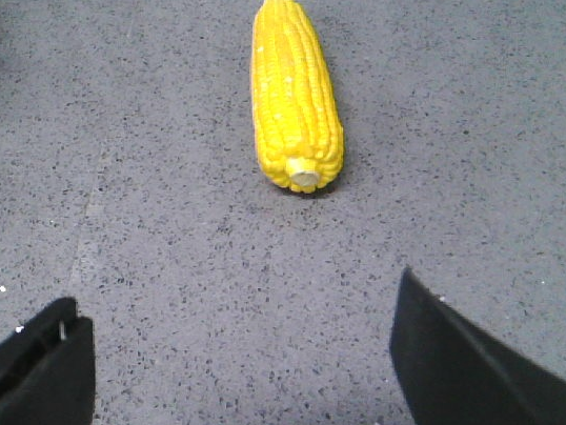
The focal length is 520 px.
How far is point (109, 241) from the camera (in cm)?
30.3
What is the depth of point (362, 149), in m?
0.33
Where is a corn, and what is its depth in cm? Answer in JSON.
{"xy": [299, 132], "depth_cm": 28.3}
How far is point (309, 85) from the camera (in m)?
0.31
